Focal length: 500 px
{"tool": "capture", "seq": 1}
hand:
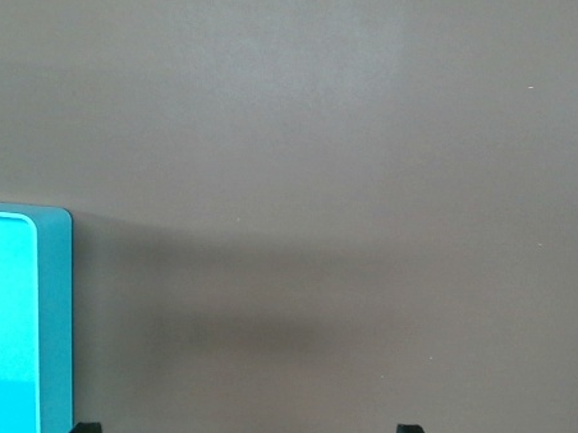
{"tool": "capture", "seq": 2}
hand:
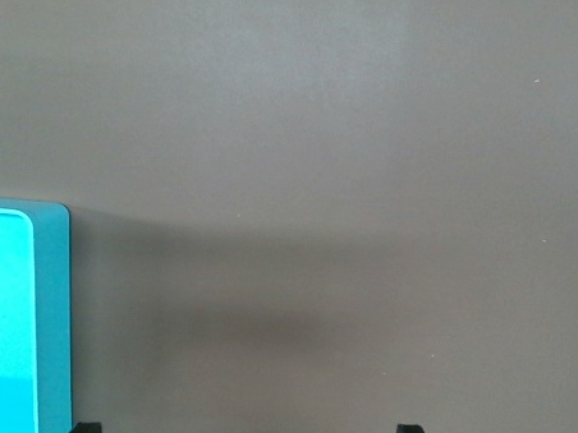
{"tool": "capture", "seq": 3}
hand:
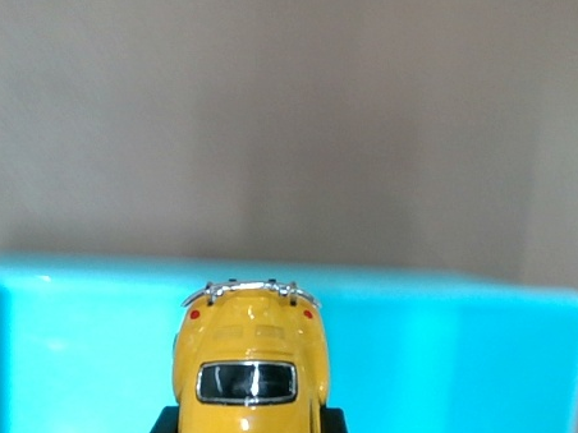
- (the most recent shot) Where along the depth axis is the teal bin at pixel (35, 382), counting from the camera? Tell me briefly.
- About 279 millimetres.
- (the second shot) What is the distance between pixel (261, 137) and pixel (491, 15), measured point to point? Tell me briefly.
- About 251 millimetres, straight-line.
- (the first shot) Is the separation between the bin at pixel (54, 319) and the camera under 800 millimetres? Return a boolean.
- True
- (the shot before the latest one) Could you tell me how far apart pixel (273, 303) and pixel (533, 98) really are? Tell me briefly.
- Roughly 338 millimetres in a straight line.
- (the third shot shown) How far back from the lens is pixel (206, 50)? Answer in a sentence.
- The depth is 289 millimetres.
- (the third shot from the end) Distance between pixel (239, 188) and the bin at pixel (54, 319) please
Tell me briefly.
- Best guess: 221 millimetres.
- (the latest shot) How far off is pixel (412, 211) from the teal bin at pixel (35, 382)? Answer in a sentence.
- The distance is about 253 millimetres.
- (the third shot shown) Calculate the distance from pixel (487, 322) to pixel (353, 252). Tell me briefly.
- Just about 95 millimetres.
